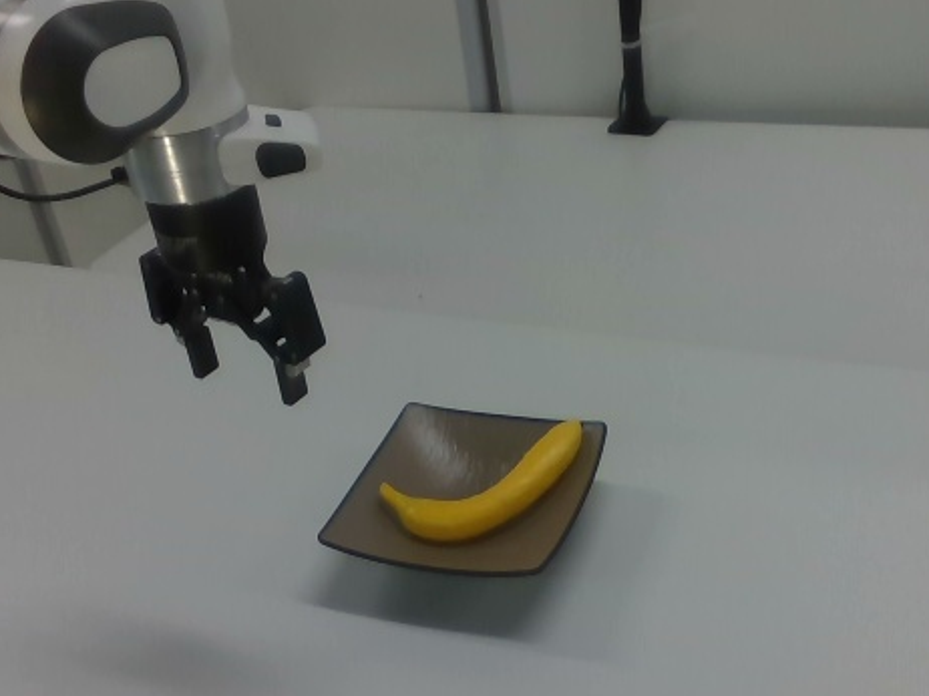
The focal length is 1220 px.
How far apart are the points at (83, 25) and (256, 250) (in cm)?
21.0
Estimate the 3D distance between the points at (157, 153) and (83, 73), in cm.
10.9
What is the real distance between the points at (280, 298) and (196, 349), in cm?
13.1
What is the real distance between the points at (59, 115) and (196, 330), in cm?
27.4
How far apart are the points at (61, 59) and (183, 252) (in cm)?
18.3
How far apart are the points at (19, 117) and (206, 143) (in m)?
0.131
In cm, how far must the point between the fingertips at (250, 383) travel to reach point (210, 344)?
4.8
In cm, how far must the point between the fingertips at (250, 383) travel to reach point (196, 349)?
5.0
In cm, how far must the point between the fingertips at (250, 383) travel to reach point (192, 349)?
5.2
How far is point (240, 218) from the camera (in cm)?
82.8
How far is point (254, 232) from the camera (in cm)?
84.3
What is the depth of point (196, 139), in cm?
77.9
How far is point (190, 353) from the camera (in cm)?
93.0
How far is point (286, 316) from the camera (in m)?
0.840
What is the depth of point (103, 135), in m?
0.697
